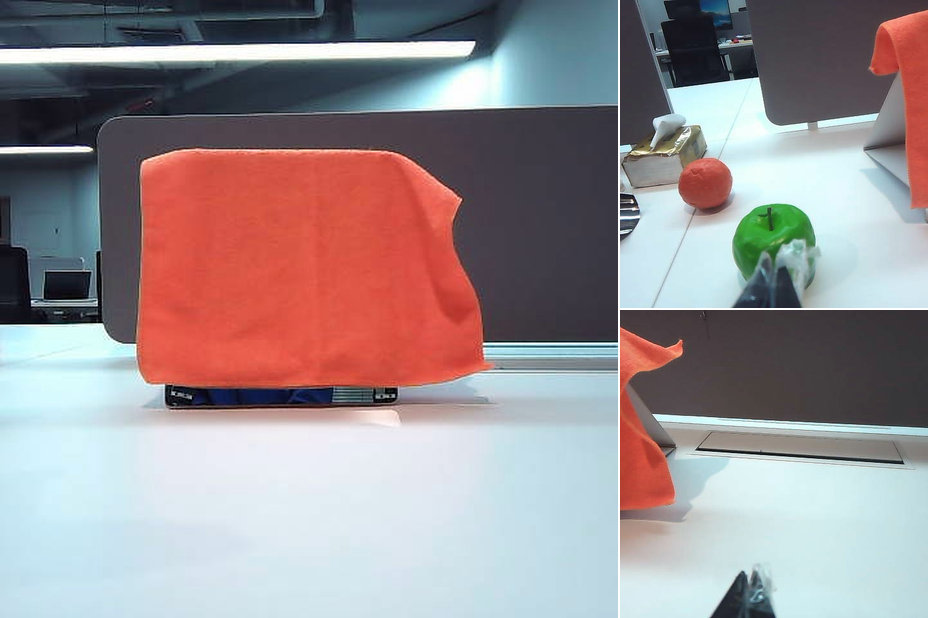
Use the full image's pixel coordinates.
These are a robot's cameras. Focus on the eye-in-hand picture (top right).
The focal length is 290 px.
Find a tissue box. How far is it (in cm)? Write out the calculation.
Position in the image: (663, 157)
Opposite edges: (626, 173), (706, 145)
Size in the image = sqrt((706 - 626)**2 + (173 - 145)**2) = 85 px
True size ~ 15.4 cm
Distance = focal length * true size / size in the image = 290 * 15.4 / 85 = 52.5 cm
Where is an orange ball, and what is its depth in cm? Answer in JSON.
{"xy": [705, 182], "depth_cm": 38.9}
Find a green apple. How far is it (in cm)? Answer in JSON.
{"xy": [773, 240], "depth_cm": 25.4}
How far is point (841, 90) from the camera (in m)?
0.62
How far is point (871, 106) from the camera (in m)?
0.65
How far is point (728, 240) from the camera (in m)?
0.36
